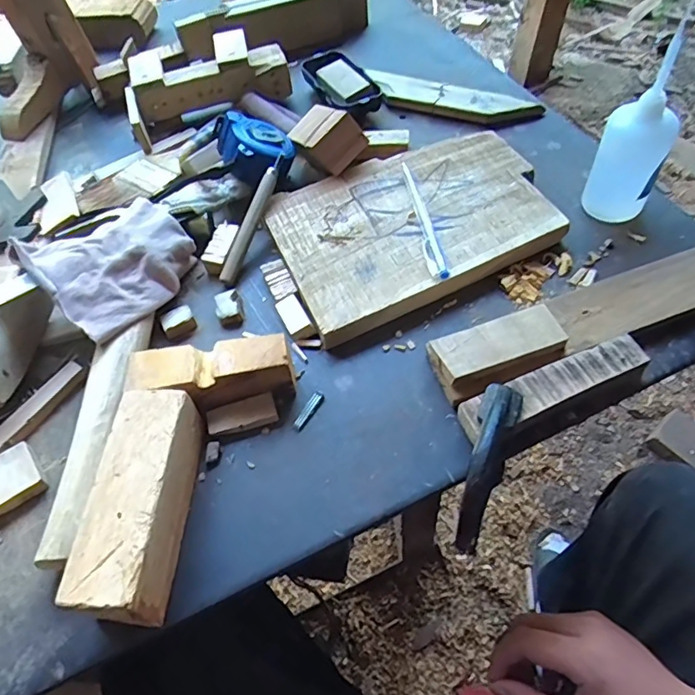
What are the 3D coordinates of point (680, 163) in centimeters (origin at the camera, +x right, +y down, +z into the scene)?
(100.6, -55.7, 157.1)

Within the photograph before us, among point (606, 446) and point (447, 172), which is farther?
point (606, 446)

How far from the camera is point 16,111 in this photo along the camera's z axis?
0.544 meters

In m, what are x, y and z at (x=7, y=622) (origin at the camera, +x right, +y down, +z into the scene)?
(-0.194, 0.157, 0.297)

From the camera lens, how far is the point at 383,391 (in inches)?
14.17

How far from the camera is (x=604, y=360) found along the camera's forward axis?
33.4cm

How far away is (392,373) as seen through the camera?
0.369m

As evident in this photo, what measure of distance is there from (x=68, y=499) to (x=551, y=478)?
98.0cm

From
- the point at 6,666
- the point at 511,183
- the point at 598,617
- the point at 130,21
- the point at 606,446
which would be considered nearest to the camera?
the point at 6,666

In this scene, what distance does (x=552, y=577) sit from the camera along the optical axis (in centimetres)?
88.2

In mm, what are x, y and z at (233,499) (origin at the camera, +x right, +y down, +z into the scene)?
(-72, 95, 327)

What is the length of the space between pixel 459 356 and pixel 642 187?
199 mm

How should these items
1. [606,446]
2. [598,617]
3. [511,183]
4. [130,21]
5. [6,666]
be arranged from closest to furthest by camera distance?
[6,666] < [598,617] < [511,183] < [130,21] < [606,446]

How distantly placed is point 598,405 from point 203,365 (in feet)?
0.856

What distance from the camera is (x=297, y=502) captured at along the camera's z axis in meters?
0.322

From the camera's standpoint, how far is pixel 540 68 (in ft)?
5.784

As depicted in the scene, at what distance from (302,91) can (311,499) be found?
44.7 cm

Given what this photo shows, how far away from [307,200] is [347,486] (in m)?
0.247

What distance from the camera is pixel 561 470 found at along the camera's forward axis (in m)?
1.078

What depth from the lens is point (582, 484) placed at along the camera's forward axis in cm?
106.4

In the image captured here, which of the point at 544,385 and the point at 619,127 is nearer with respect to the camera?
the point at 544,385

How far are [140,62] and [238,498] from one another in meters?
0.467

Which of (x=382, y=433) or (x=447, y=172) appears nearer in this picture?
(x=382, y=433)
